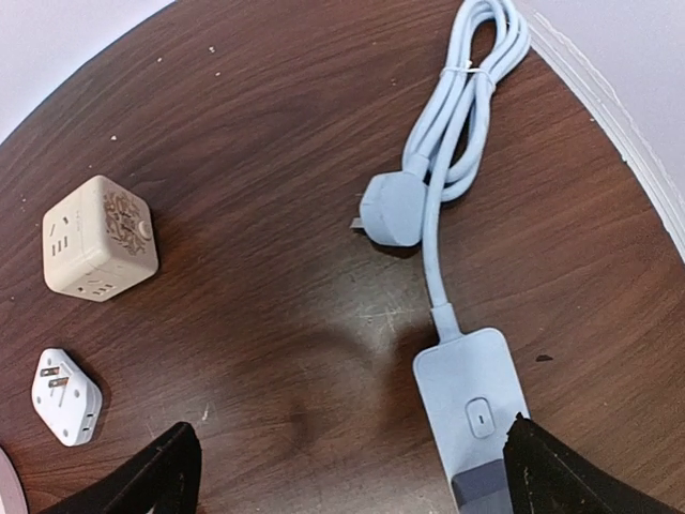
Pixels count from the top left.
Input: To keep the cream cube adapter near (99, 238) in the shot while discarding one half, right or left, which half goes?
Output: Right.
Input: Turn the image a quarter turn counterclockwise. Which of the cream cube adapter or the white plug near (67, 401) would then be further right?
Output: The white plug.
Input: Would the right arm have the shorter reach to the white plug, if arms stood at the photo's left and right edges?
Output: No.
